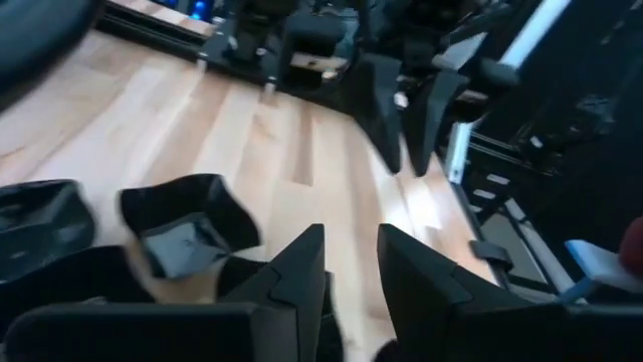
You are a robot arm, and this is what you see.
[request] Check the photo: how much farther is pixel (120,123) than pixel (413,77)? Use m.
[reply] 0.095
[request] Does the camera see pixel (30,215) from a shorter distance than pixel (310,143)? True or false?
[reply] true
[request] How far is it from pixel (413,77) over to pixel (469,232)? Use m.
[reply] 0.265
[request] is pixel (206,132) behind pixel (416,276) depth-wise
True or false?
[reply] true
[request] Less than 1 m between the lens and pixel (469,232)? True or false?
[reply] true
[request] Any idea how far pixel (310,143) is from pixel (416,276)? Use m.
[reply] 0.393
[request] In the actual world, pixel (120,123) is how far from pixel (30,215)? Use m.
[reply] 0.160
